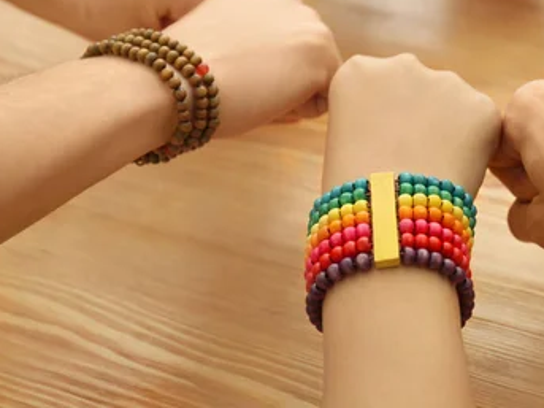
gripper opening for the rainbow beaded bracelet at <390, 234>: 2.7 inches.
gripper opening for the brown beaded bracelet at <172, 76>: 2.3 inches.
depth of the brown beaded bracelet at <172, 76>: 24.4 inches.
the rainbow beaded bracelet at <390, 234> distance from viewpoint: 22.9 inches.
